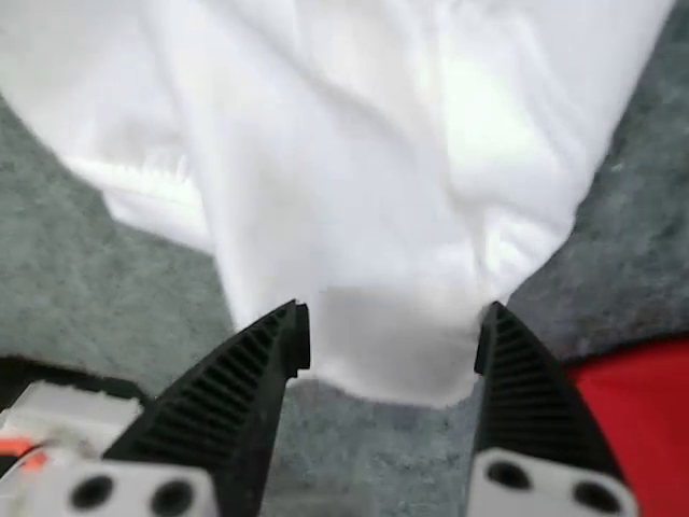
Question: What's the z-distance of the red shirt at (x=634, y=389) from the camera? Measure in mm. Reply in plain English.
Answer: In this image, the depth of the red shirt at (x=634, y=389) is roughly 149 millimetres.

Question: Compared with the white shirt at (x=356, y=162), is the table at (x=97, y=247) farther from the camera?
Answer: Yes

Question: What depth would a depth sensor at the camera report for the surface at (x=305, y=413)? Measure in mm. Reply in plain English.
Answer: The distance between the lens and the surface at (x=305, y=413) is 205 millimetres.

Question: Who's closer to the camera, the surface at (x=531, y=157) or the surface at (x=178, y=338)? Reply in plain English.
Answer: In this photo, of the surface at (x=531, y=157) and the surface at (x=178, y=338), the one closer to the camera is the surface at (x=531, y=157).

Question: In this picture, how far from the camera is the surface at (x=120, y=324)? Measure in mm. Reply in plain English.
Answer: From the lens, the surface at (x=120, y=324) is about 190 millimetres away.

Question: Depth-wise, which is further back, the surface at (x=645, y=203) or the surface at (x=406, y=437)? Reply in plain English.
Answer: Comparing the surface at (x=645, y=203) with the surface at (x=406, y=437), the object at greater depth is the surface at (x=406, y=437).

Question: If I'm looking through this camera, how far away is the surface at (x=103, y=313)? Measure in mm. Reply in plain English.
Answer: Seen from the camera, the surface at (x=103, y=313) lies at a depth of 188 millimetres.

